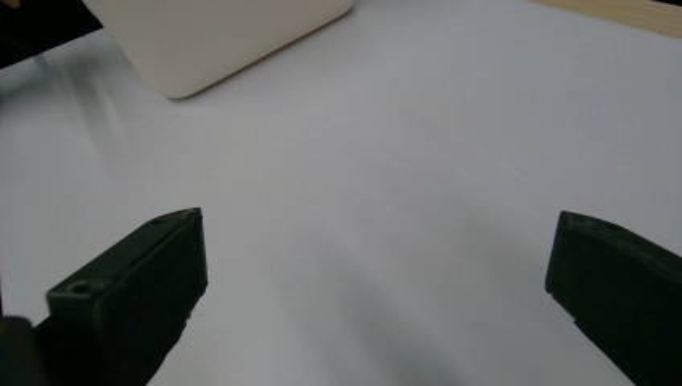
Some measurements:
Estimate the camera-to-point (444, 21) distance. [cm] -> 35.0 cm
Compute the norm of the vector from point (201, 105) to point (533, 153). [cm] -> 28.4 cm
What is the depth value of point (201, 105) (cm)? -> 33.2 cm
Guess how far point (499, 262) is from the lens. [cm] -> 18.3 cm
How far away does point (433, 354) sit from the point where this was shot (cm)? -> 16.2 cm
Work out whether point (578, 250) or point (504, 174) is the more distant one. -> point (504, 174)
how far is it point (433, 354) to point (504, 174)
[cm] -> 12.1 cm
